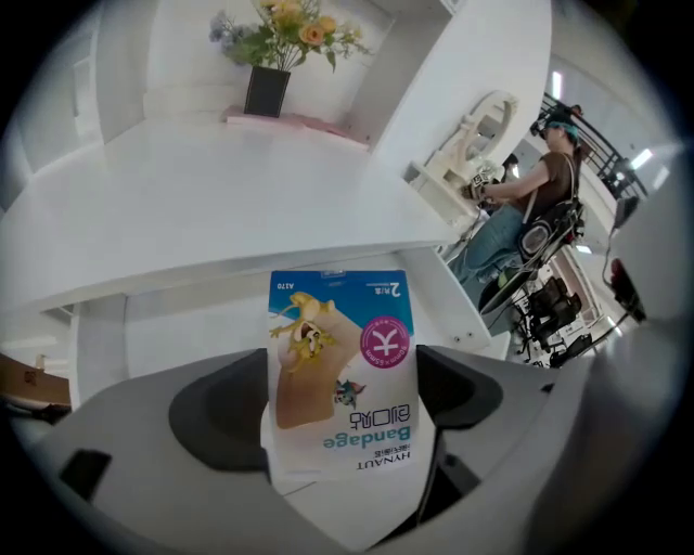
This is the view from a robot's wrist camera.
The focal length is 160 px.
Is the bandage packet at (342, 358) less than 0.2 m from the camera? Yes or no?
Answer:
yes
please estimate depth for the surface at (439, 228)
Answer in a sentence.
Answer:
The surface at (439, 228) sits about 0.292 m away.
Could you check which is nearer to the camera, the surface at (476, 339) or the surface at (292, 171)? Answer in a sentence.
Answer:
The surface at (292, 171) is closest.
How far from the camera would you say the surface at (254, 337) is? Tell me briefly.
Answer:
Roughly 0.179 m from the viewpoint.
From the bandage packet at (342, 358), how far is the surface at (220, 360)? Tell me briefly.
Answer:
Around 0.063 m.
